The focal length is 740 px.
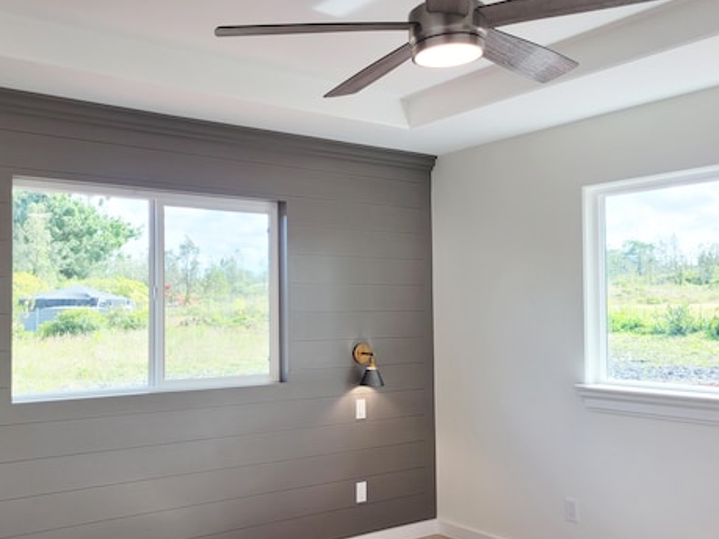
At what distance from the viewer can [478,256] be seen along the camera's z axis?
181 inches

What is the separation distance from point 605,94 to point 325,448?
2.39 meters

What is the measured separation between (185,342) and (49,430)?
841 mm

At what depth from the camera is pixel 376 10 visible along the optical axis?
2.87 m

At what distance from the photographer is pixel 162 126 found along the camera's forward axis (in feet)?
12.1

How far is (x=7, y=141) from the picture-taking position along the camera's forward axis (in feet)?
10.7

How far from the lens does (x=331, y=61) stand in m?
3.45

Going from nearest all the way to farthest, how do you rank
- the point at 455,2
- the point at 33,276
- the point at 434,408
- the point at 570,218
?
the point at 455,2 < the point at 33,276 < the point at 570,218 < the point at 434,408

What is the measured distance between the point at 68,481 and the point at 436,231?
8.86 feet

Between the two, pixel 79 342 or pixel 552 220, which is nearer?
pixel 79 342

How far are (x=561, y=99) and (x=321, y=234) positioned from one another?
1.53m

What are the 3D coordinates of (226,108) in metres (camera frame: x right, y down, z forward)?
(-0.65, -0.78, 3.62)

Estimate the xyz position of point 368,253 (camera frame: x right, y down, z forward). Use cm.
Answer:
(6, -10, 459)

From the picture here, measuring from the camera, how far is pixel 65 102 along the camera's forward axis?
3.38 meters

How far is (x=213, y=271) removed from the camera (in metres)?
4.03

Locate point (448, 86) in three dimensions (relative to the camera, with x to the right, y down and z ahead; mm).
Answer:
(452, -928, 3845)

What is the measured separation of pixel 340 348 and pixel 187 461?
1.15m

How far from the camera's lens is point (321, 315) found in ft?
14.3

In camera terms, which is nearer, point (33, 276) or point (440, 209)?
point (33, 276)

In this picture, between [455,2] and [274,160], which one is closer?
[455,2]

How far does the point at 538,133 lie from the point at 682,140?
85 cm

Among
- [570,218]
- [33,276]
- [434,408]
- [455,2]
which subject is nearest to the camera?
[455,2]

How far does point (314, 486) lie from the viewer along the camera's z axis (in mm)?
4201
